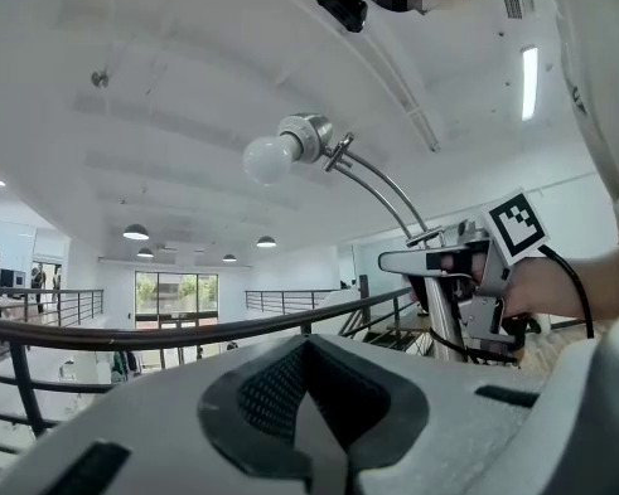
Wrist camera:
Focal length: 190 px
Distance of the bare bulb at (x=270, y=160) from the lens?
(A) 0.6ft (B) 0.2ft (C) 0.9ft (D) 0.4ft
(A)
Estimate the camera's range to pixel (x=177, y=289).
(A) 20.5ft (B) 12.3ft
(A)
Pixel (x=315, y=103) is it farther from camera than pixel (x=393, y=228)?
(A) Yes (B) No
(B)
